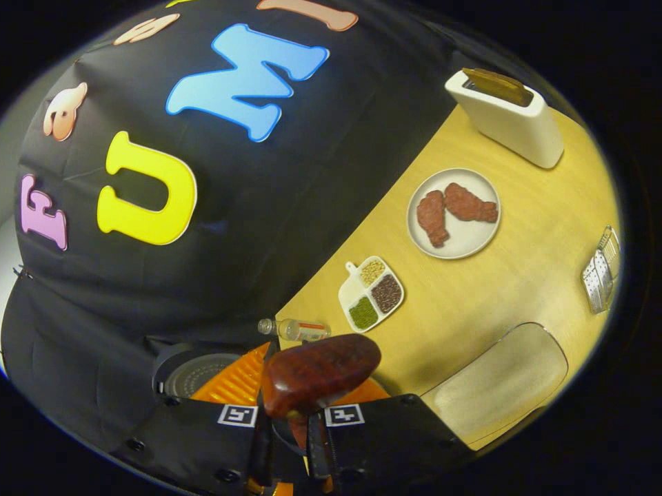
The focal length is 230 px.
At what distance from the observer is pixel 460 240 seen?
0.368 metres

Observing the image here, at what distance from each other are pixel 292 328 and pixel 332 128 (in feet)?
1.803

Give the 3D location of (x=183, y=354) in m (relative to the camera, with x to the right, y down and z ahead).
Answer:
(-0.218, 0.189, 0.243)

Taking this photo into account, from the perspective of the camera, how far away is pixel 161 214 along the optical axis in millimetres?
423

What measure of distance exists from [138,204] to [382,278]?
2.075 ft

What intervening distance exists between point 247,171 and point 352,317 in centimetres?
46.5

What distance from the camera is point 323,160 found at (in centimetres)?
51.1

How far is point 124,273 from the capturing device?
459 mm

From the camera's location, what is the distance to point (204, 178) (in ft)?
1.428

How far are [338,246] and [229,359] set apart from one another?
48.1 centimetres

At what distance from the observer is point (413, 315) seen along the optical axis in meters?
0.396

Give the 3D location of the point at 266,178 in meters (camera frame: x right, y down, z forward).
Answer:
(-0.150, -0.192, 0.493)

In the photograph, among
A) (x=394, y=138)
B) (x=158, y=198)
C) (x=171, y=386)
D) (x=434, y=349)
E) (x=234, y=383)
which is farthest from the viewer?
(x=394, y=138)

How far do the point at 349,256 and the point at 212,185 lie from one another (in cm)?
41.4

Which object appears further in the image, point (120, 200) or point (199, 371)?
point (120, 200)

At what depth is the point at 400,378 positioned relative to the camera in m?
0.345

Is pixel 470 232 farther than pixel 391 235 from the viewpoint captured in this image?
No

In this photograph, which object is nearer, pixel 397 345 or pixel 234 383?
pixel 234 383

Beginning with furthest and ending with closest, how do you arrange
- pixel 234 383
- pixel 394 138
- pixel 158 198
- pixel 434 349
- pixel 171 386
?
pixel 394 138, pixel 158 198, pixel 434 349, pixel 171 386, pixel 234 383

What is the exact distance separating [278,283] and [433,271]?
1.569 ft

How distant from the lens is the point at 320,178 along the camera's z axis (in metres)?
0.535

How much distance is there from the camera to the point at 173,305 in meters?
0.590

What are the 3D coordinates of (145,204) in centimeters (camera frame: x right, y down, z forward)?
(-45.6, -13.1, 39.6)
